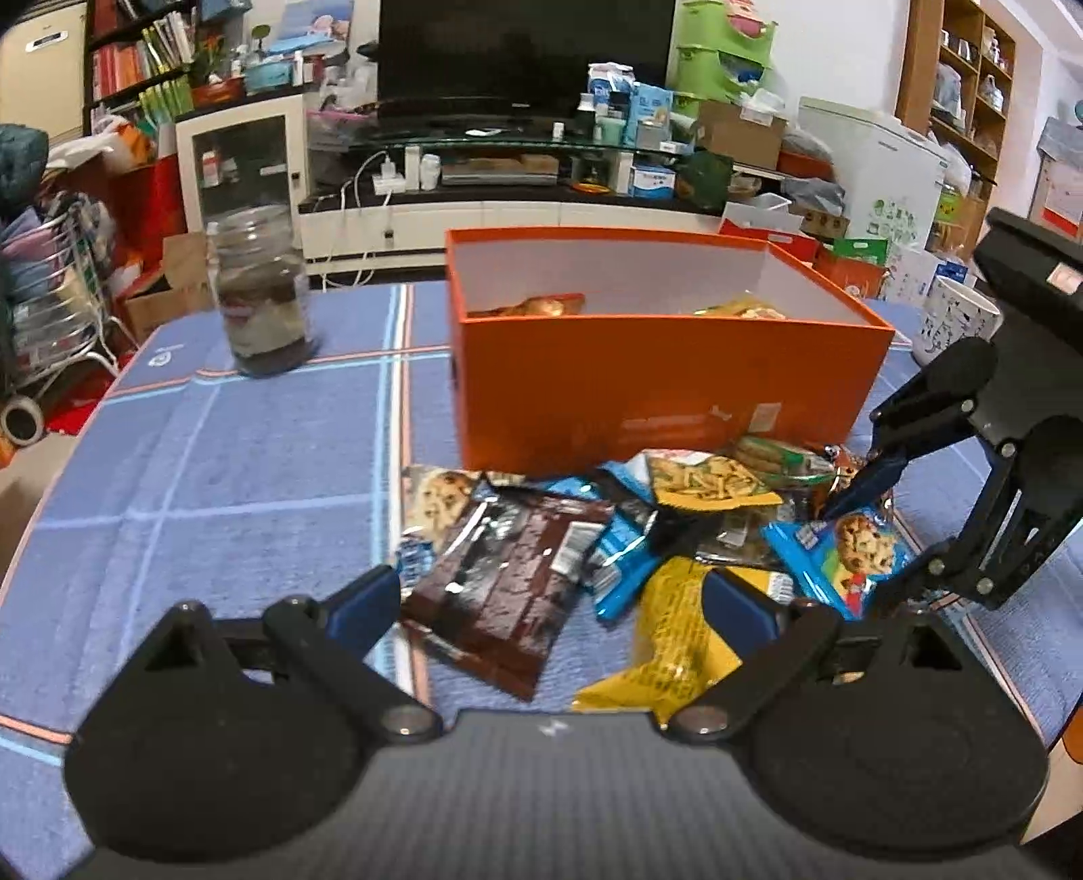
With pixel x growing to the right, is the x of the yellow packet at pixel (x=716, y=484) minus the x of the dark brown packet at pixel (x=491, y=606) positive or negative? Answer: positive
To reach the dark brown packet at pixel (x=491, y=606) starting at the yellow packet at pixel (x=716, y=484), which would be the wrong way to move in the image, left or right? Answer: right
